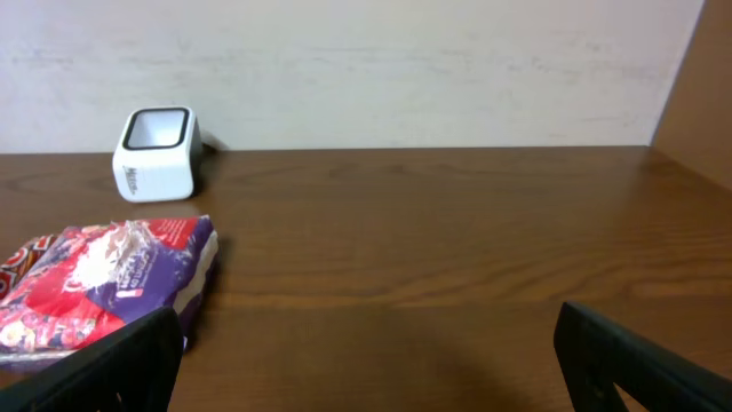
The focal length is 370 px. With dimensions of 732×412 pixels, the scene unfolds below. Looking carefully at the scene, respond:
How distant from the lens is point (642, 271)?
35.3 cm

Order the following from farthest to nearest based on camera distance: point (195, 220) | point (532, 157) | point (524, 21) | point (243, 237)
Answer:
point (532, 157), point (524, 21), point (243, 237), point (195, 220)

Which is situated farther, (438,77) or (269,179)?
(438,77)

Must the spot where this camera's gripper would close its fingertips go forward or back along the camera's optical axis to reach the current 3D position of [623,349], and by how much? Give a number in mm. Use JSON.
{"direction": "back", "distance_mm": 23}

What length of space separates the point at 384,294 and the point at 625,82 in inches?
20.90

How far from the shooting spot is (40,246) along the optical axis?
0.328 m

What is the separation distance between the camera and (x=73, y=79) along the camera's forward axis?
1.736 feet

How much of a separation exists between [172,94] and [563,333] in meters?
0.595

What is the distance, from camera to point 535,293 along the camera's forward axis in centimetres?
32.8

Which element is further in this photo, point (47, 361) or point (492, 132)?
point (492, 132)

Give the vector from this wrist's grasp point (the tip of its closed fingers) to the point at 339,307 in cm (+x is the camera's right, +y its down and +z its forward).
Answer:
(-2.0, 5.2, 21.9)

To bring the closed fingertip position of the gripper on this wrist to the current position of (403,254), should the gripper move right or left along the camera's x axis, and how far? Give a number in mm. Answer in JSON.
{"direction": "right", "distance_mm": 41}

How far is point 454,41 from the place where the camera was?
0.530 metres

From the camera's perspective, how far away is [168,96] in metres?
0.548

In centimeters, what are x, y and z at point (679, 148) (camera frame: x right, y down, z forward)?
(49.1, -8.7, 56.8)

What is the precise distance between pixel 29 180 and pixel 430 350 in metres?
0.579

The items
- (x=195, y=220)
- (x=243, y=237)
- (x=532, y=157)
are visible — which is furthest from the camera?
(x=532, y=157)

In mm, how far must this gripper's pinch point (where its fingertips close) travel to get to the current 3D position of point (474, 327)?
229

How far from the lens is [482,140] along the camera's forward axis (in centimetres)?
60.7

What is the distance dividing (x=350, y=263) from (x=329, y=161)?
233 millimetres

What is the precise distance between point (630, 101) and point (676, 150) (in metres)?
0.103

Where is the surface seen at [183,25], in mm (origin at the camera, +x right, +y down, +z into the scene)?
(-244, -244, 502)

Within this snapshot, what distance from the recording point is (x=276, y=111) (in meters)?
0.568

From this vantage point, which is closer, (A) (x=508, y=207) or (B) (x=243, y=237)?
(B) (x=243, y=237)

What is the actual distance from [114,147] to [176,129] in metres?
0.185

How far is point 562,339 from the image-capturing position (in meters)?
0.093

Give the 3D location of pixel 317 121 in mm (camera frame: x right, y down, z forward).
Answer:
(-70, -128, 578)
